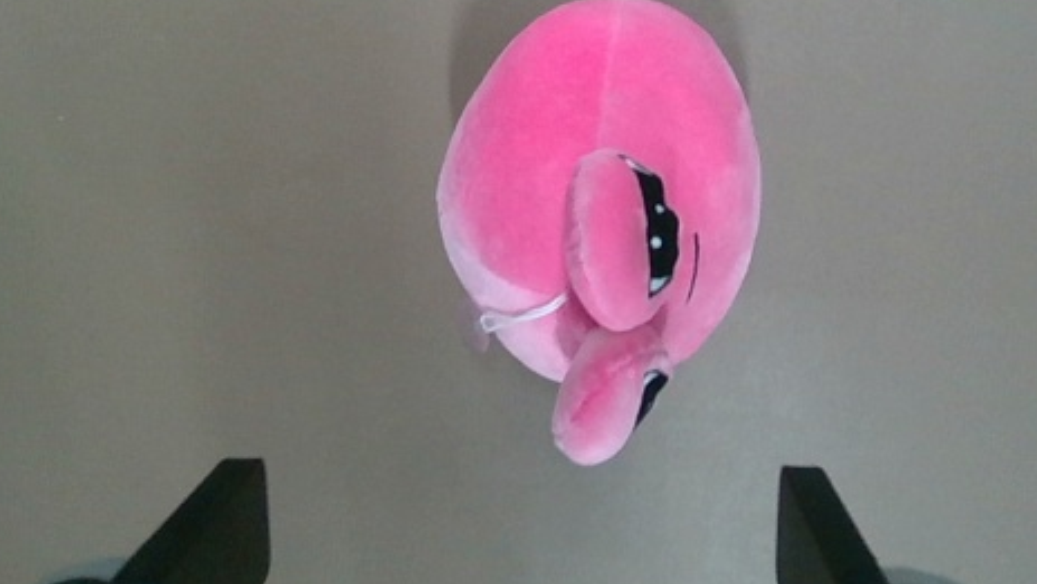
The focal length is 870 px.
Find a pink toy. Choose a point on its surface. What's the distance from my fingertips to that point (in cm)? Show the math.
Where the fingertips would meet: at (523, 518), depth ≈ 16.4 cm
Pink toy: at (600, 182), depth ≈ 30.6 cm
Ahead = object depth − fingertip depth = 30.6 − 16.4 = 14.2 cm
Right of the fingertips ≈ 1.8 cm
Down from the fingertips ≈ -6.5 cm
Total distance = √(ahead² + right² + down²) = √(14.2² + 1.8² + (-6.5)²) = 15.7 cm
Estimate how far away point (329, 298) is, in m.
0.523
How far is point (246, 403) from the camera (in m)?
0.551
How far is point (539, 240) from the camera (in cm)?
34.9
